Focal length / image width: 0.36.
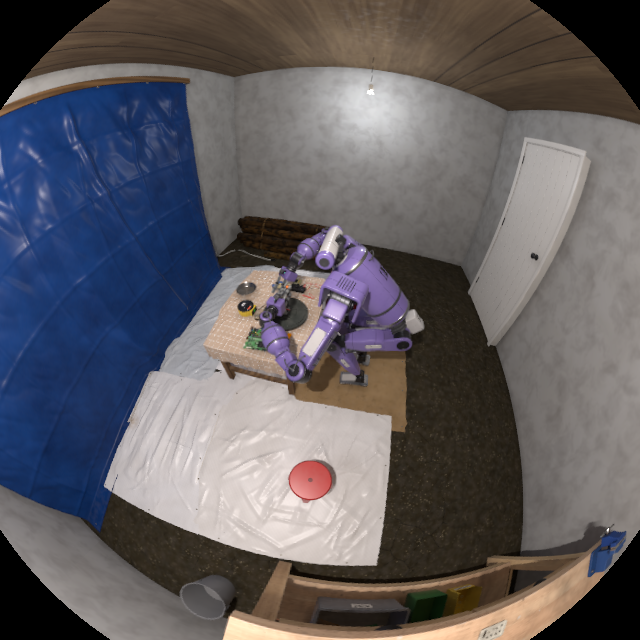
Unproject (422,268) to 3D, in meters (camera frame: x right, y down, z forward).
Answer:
(1.372, -0.689, 2.825)

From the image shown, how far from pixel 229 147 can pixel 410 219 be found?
2.619m

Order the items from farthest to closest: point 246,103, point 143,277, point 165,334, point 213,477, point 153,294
point 246,103
point 165,334
point 153,294
point 143,277
point 213,477

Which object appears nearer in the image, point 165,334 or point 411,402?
point 411,402

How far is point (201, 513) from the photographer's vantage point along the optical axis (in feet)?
2.943

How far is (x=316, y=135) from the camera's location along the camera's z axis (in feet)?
7.191

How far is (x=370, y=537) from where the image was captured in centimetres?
87.6

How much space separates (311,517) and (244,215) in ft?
12.082

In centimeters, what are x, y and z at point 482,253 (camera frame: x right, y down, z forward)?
(209.5, -85.7, 237.3)

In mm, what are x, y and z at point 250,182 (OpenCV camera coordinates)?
(-988, -1955, 2774)

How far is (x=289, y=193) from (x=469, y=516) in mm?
3860

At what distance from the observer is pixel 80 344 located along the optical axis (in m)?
0.918

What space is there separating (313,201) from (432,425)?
9.592 feet

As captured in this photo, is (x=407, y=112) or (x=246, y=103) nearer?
(x=407, y=112)

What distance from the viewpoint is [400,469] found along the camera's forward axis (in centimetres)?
118.4

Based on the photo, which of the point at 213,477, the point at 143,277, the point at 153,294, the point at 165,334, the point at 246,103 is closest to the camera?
the point at 213,477

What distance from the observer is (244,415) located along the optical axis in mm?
1409

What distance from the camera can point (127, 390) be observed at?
130.6cm

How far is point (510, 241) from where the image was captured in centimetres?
164.7

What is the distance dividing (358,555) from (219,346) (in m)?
1.491

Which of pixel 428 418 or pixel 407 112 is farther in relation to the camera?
pixel 407 112

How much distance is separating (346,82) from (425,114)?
98.4 cm

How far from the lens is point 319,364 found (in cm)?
173.9
